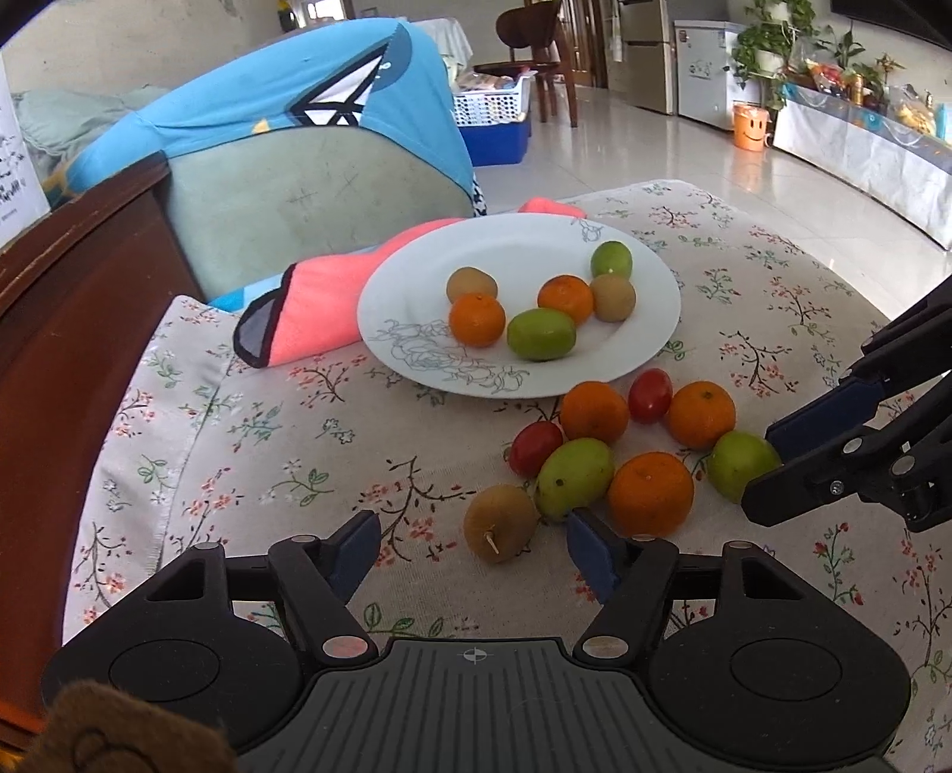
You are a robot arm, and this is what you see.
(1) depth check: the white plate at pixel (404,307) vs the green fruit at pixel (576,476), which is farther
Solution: the white plate
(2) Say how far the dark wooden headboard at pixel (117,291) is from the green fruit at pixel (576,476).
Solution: 34.9 cm
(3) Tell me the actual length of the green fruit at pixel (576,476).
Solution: 3.6 cm
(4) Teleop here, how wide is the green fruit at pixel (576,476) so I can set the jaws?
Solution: 2.5 cm
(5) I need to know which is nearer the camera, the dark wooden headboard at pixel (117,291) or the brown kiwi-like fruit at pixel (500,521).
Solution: the brown kiwi-like fruit
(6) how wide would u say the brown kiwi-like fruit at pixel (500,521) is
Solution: 2.9 cm
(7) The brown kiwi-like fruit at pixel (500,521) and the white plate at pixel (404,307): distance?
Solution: 16.9 cm
